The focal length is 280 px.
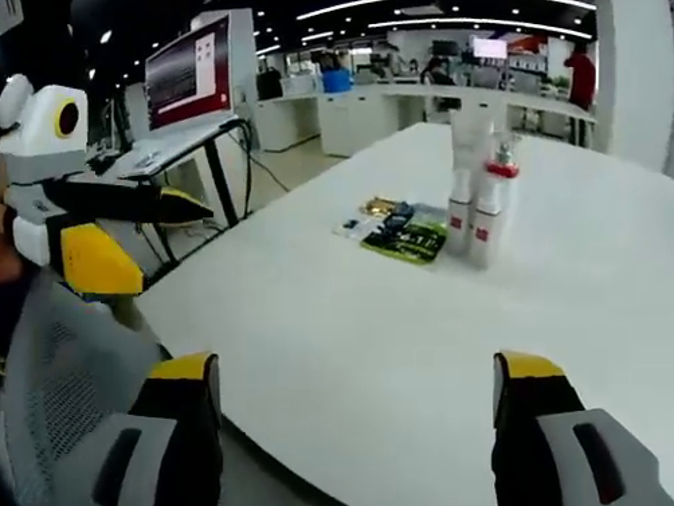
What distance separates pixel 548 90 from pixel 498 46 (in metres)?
1.134

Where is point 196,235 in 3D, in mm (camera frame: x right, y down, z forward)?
(-1101, -121, 2036)

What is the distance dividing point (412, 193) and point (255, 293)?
35.2 centimetres

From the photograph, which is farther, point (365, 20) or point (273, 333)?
point (365, 20)

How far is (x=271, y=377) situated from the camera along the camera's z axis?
0.851 ft

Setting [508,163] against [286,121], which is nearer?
[508,163]

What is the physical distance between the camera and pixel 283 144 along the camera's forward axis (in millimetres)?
3688

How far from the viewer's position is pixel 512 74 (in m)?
3.392

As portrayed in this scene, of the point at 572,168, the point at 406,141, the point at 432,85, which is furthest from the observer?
the point at 432,85

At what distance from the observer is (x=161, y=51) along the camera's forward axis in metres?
0.498

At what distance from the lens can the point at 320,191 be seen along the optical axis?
0.593m

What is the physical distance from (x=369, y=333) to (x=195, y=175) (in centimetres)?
198.2

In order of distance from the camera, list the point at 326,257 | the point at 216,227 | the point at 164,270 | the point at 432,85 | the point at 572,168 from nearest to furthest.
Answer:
the point at 326,257
the point at 572,168
the point at 164,270
the point at 216,227
the point at 432,85

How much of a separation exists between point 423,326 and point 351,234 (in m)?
0.206

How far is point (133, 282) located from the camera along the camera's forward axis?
0.112 m

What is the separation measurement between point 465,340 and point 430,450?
4.81 inches

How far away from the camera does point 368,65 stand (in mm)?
4613

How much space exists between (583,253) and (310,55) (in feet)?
18.060

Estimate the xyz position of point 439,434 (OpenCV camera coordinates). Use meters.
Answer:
(0.081, 0.153, 0.190)

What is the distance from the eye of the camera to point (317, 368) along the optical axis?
0.264 meters

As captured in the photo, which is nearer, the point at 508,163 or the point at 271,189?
the point at 508,163

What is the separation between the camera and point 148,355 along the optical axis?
0.281 meters

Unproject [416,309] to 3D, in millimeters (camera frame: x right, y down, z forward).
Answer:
(89, 64, 306)
